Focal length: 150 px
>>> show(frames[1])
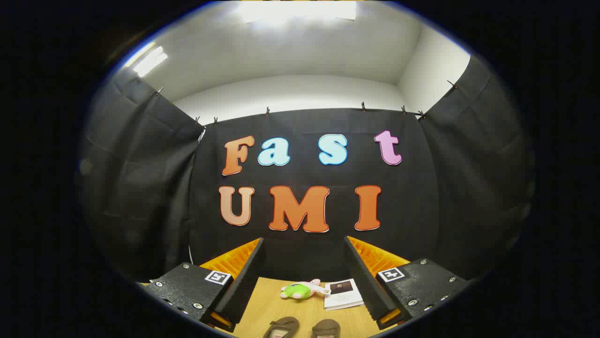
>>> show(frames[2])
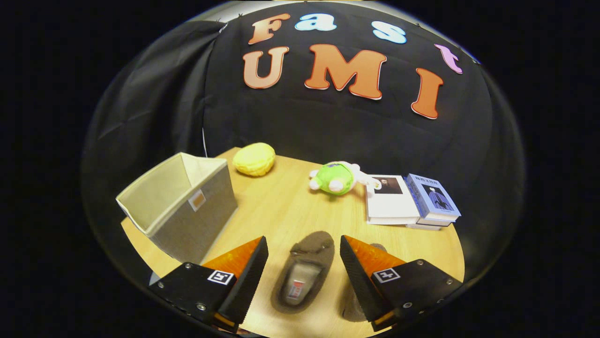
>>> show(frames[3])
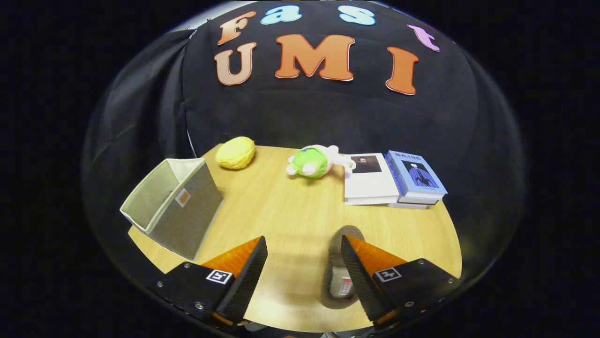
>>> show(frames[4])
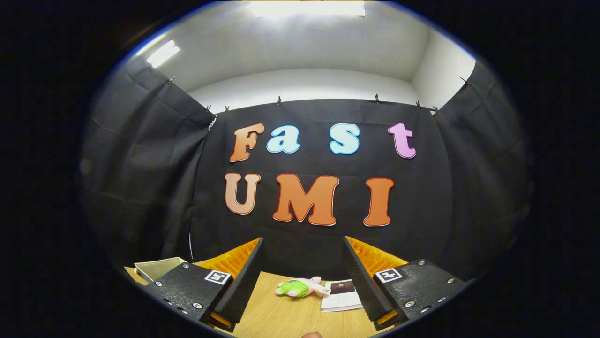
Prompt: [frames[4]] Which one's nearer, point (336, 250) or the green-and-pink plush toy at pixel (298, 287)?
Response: the green-and-pink plush toy at pixel (298, 287)

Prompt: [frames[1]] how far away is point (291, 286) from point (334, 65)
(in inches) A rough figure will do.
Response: 110 in

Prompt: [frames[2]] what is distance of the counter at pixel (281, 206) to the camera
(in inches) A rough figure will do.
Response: 17 in

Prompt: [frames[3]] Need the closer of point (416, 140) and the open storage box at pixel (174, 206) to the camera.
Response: the open storage box at pixel (174, 206)

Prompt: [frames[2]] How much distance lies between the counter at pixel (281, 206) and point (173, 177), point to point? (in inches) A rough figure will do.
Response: 14 in

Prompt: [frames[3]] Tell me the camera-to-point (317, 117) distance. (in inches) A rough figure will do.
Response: 26 in

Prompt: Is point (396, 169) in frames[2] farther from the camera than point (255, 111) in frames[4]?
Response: no

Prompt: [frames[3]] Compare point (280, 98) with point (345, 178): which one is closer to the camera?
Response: point (345, 178)

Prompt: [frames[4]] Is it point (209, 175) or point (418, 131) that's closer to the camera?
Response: point (418, 131)

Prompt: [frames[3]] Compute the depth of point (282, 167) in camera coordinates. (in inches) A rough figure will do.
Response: 23 in

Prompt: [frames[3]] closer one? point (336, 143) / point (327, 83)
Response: point (327, 83)

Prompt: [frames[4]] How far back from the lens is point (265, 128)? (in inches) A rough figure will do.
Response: 43 in

